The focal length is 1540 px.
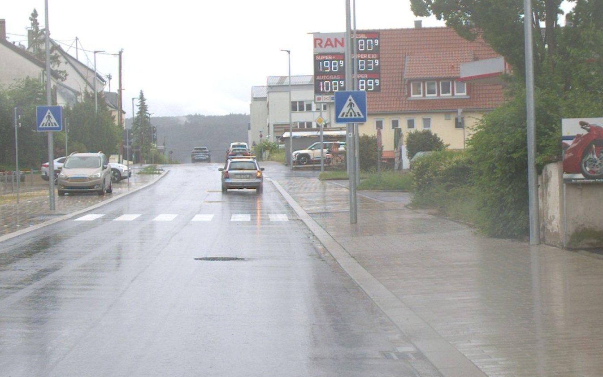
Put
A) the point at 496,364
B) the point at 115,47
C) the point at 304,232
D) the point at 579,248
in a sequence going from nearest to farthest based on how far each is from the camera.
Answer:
the point at 496,364
the point at 579,248
the point at 304,232
the point at 115,47

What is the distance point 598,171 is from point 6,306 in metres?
25.5

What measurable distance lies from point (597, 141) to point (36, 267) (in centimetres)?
2519

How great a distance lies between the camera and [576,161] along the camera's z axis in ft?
78.7

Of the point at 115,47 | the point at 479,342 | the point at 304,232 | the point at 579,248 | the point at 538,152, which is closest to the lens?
the point at 479,342

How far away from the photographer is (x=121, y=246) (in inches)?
1806

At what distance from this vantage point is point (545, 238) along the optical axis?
2520 centimetres

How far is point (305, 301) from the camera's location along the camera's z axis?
1410 inches

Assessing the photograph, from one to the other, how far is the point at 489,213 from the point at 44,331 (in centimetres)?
1947

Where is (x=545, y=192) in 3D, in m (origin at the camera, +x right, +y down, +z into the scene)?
(3.98, 0.07, 25.08)

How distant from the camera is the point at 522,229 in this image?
27395 millimetres

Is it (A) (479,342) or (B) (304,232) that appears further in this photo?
(B) (304,232)

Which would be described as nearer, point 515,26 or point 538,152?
point 538,152

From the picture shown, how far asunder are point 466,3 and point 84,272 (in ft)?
48.5

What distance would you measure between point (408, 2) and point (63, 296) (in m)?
15.9

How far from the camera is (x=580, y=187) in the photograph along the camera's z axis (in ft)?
78.9

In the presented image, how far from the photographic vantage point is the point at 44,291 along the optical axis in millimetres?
45699

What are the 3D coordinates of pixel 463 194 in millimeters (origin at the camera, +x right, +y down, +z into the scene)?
(4022, 158, 38197)

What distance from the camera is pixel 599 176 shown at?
2390 cm

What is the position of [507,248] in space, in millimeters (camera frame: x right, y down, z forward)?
(3258, 935, 24355)

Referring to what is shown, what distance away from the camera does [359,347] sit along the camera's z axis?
36.0m

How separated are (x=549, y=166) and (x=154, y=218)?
22536mm

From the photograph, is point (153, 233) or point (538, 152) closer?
point (538, 152)
